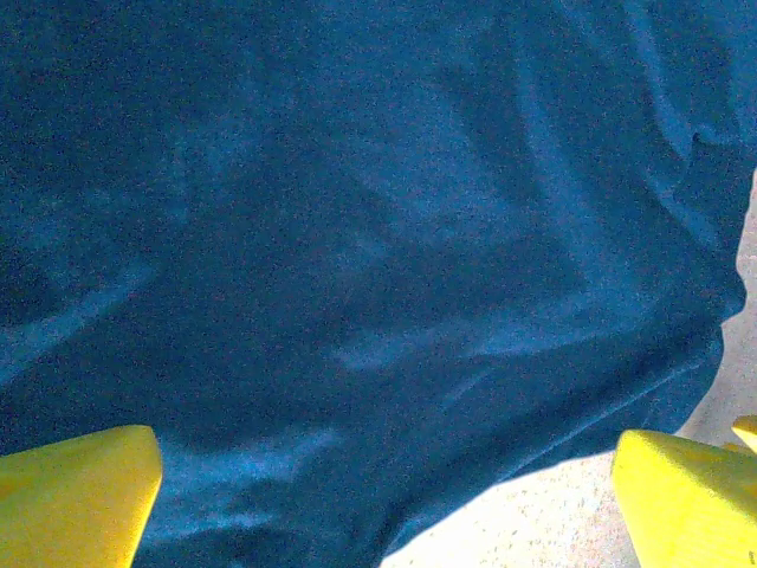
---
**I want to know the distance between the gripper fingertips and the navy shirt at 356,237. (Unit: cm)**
10.6

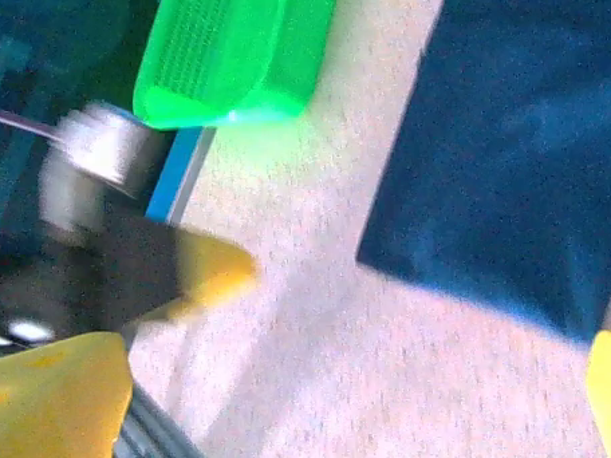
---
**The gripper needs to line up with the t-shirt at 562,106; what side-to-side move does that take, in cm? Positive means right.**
15.6

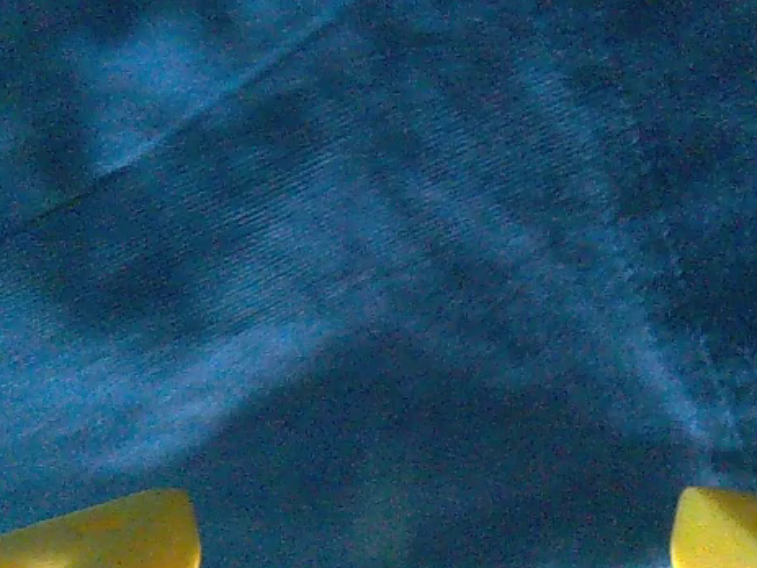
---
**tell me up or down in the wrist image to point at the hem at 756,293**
up

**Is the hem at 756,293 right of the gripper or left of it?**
right

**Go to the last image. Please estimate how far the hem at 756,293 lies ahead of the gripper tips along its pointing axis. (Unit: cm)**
1.3

